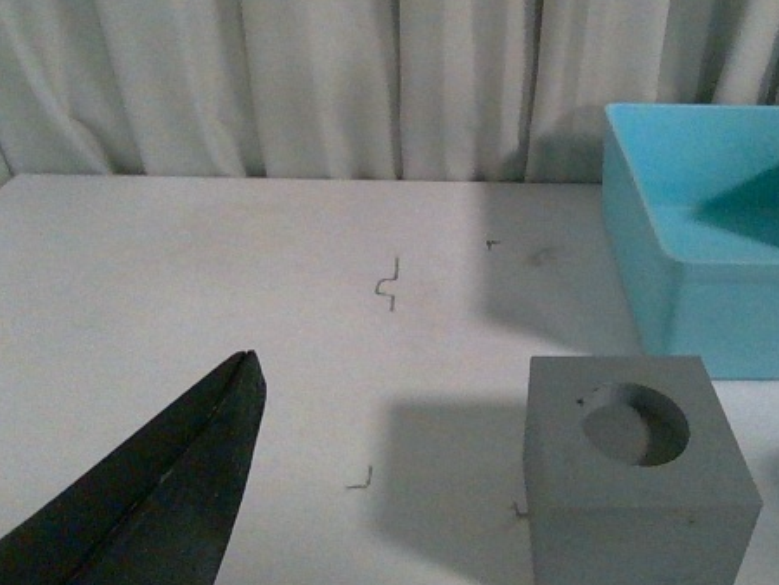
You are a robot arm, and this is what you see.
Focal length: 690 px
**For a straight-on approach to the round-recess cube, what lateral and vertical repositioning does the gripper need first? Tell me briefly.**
Adjust 6.2 centimetres right and 17.5 centimetres down.

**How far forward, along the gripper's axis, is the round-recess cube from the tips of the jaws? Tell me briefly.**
About 10.8 centimetres, forward only.

